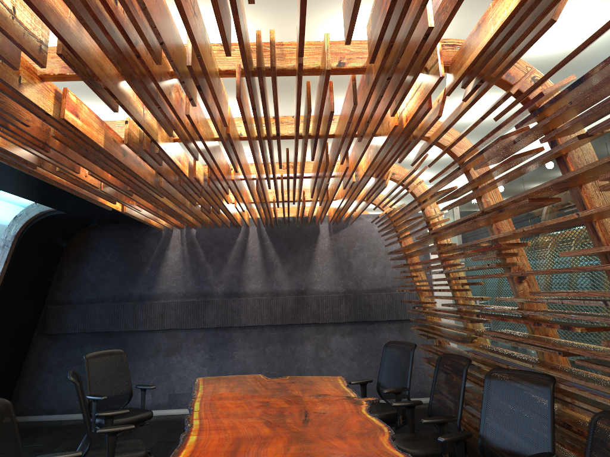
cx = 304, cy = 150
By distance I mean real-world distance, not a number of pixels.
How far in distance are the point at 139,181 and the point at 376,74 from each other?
313 centimetres

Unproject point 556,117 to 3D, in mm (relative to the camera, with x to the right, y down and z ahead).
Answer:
(1281, -167, 2660)

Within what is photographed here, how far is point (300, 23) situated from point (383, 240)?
7369 millimetres

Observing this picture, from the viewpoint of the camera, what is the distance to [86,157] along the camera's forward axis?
13.5 feet

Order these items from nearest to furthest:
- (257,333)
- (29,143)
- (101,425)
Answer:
(29,143) < (101,425) < (257,333)

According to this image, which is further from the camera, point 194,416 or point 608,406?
point 194,416

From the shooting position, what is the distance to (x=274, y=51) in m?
2.62

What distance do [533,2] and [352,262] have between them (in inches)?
289

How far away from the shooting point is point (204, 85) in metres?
2.93

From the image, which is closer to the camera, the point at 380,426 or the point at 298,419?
the point at 380,426

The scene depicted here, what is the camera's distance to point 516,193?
244 inches

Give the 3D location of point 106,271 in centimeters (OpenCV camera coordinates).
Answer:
(-335, 205, 884)

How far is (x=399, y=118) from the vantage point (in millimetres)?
3810

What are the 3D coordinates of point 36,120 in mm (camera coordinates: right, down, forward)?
(-1839, -203, 3572)

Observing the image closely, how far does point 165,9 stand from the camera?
7.68 ft

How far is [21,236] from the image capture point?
293 inches

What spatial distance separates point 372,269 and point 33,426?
18.9 ft

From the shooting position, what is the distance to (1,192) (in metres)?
8.54

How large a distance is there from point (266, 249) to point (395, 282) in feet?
7.46

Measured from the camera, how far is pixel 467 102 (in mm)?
3286

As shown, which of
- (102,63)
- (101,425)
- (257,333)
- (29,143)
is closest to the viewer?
(102,63)

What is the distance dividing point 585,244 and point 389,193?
2.03 metres

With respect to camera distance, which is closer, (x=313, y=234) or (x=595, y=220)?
(x=595, y=220)
